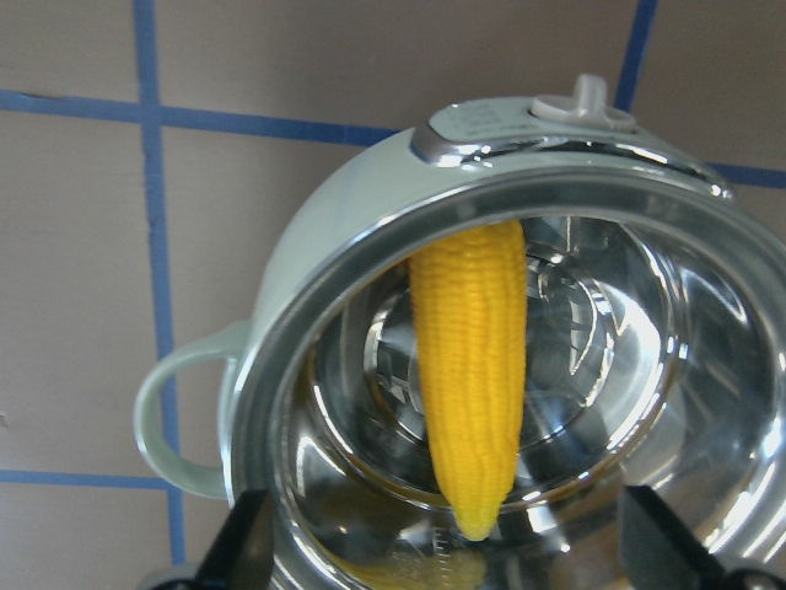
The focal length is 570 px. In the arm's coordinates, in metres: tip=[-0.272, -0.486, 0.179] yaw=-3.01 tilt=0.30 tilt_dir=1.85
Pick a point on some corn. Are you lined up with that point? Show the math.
Corn: at (468, 277)
Spot straight below the gripper: (414, 345)
Offset right in the image ~ 0.021 m
Offset up in the image ~ 0.035 m
Image right, in the arm's axes = (cos(yaw), sin(yaw)) = (cos(-3.01), sin(-3.01)) = (-0.991, -0.131)
Image up, in the arm's axes = (-sin(yaw), cos(yaw)) = (0.131, -0.991)
Move = offset right * image right + offset up * image up = 0.021 * (-0.991, -0.131) + 0.035 * (0.131, -0.991) = (-0.016, -0.037) m
Goal = tip + move = (-0.272, -0.486) + (-0.016, -0.037) = (-0.288, -0.523) m
Length of the move = sqrt((-0.016)**2 + (-0.037)**2) = 0.040 m
Lined up (within 0.02 m)? 0.040 >= 0.02, so no
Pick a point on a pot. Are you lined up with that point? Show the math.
Pot: at (656, 325)
Spot straight below the gripper: (414, 345)
Offset right in the image ~ 0.117 m
Offset up in the image ~ -0.004 m
Image right, in the arm's axes = (cos(yaw), sin(yaw)) = (cos(-3.01), sin(-3.01)) = (-0.991, -0.131)
Image up, in the arm's axes = (-sin(yaw), cos(yaw)) = (0.131, -0.991)
Move = offset right * image right + offset up * image up = 0.117 * (-0.991, -0.131) + (-0.004) * (0.131, -0.991) = (-0.116, -0.011) m
Goal = tip + move = (-0.272, -0.486) + (-0.116, -0.011) = (-0.388, -0.497) m
Length of the move = sqrt((-0.116)**2 + (-0.011)**2) = 0.117 m
Lined up (within 0.02 m)? 0.117 >= 0.02, so no
